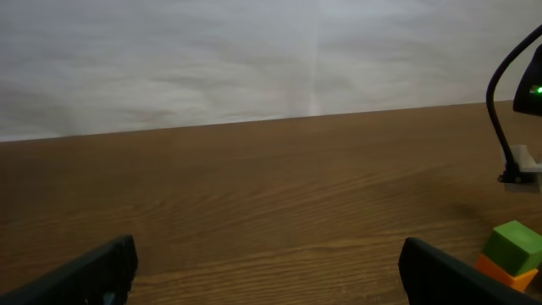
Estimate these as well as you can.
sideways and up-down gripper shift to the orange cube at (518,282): right: 20cm, then down: 12cm
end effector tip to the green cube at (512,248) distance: 23cm
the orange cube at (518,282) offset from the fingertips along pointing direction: 9cm
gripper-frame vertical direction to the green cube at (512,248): down
